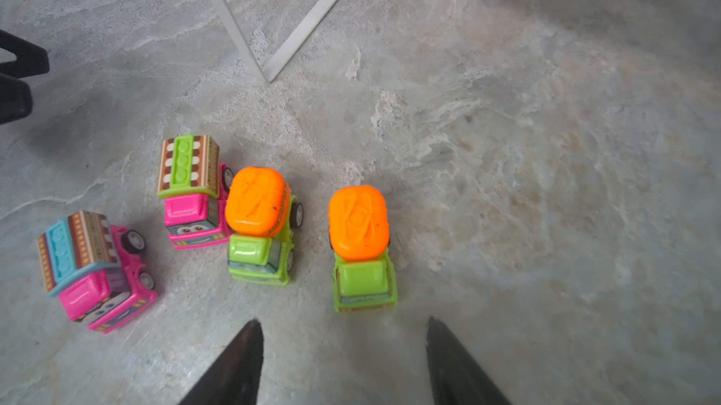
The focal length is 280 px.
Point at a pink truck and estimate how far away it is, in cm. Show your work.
Pixel: (101, 283)
Edges: (83, 211), (110, 331)
Size in the image = √((110 - 83)² + (331 - 211)²) = 123 px
Actual size ≈ 5.8 cm
Depth = focal length × actual size / size in the image = 280 × 5.8 / 123 = 13.2 cm
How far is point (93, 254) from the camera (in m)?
0.13
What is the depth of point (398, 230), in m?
0.15
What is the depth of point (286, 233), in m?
0.14
